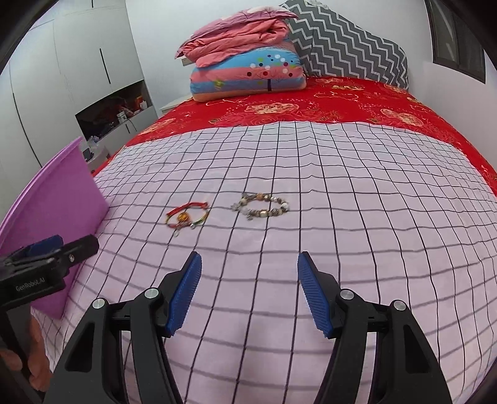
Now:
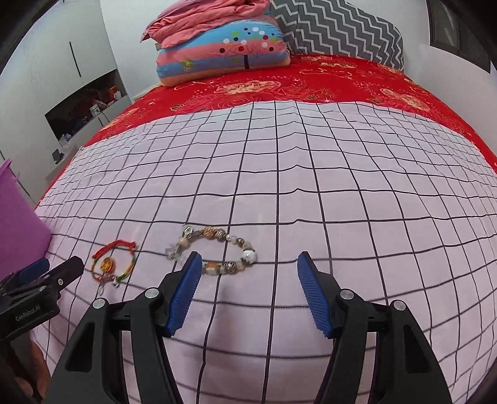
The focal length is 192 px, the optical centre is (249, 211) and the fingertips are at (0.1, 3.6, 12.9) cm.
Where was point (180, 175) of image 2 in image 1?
[234, 167]
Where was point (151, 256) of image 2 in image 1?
[220, 209]
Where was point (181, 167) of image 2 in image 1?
[233, 163]
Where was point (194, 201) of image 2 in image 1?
[247, 181]
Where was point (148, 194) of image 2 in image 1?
[211, 177]
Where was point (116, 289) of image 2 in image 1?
[192, 230]
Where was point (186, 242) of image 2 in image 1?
[245, 201]
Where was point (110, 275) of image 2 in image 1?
[187, 222]
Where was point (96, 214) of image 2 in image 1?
[164, 190]
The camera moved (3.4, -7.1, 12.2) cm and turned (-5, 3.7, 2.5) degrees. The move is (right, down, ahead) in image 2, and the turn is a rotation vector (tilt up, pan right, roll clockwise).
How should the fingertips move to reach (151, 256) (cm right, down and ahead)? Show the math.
Match in image 1: (220, 209)
Lens distortion: too large to triangulate
Depth by eye ≈ 17.0 cm
Right of the camera ≈ -9.9 cm
Down from the camera ≈ 4.5 cm
From the fingertips = (right, down, depth) - fingertips = (-9.9, 4.5, 17.0) - (0.1, 3.6, 12.9) = (-10.0, 0.9, 4.1) cm
Would the fingertips close on that exact spot? no
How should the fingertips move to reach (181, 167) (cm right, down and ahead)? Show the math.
Match in image 1: (233, 163)
Lens distortion: too large to triangulate
Depth by eye ≈ 25.4 cm
Right of the camera ≈ -9.6 cm
Down from the camera ≈ -6.2 cm
From the fingertips = (right, down, depth) - fingertips = (-9.6, -6.2, 25.4) - (0.1, 3.6, 12.9) = (-9.7, -9.8, 12.5) cm
Would the fingertips close on that exact spot? no
